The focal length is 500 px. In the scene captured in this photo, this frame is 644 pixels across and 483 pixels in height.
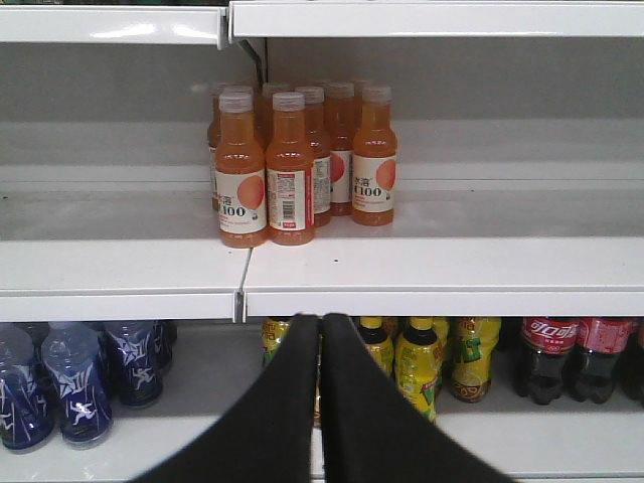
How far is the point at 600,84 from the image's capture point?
821 mm

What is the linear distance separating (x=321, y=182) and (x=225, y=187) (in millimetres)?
138

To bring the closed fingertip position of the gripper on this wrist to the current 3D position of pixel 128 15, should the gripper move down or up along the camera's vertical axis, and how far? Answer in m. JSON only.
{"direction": "up", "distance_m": 0.218}

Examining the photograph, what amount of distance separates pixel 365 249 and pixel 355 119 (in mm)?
195

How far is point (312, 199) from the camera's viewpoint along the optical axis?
2.183 feet

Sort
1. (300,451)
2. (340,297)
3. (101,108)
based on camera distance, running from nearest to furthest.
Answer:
1. (300,451)
2. (340,297)
3. (101,108)

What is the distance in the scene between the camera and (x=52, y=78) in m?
0.807

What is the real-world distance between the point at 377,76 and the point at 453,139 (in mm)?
168

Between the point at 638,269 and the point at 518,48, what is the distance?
1.282ft

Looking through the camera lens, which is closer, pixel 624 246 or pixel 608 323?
pixel 624 246

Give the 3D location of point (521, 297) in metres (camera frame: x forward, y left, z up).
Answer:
(0.570, -0.230, -0.081)

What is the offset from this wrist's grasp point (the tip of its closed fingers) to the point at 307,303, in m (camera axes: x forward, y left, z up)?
(0.453, 0.015, -0.059)

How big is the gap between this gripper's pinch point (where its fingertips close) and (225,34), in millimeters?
405

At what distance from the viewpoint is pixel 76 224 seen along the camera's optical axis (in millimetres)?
735

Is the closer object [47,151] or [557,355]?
[557,355]

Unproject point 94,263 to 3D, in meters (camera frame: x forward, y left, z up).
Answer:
(0.625, 0.281, -0.046)

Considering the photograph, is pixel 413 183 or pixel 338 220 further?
pixel 413 183

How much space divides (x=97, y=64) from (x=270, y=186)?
0.388 meters

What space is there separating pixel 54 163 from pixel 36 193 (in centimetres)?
5.9

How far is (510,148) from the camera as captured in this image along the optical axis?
0.860 metres

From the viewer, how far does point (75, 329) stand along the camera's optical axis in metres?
0.680

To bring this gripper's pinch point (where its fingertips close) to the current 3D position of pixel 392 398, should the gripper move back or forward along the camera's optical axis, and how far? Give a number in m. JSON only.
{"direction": "back", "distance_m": 0.040}

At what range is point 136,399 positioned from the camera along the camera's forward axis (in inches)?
31.25

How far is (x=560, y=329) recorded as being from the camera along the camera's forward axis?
750mm

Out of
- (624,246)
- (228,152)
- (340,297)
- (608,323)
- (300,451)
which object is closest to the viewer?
(300,451)

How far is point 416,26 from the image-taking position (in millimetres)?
450

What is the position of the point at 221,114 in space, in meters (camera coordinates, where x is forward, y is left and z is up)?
(0.612, 0.120, 0.138)
